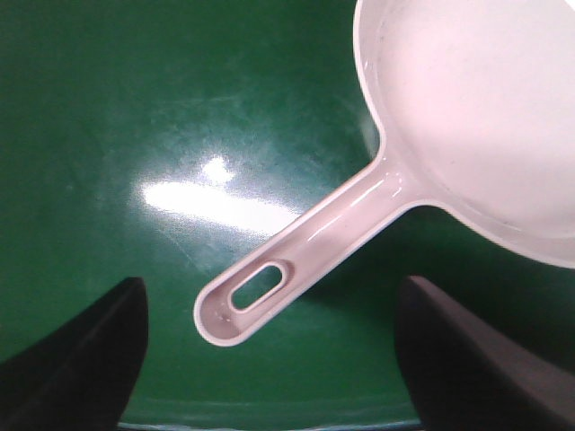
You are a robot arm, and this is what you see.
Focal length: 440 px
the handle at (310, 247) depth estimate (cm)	21.3
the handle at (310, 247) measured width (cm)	2.8
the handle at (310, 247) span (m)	0.124
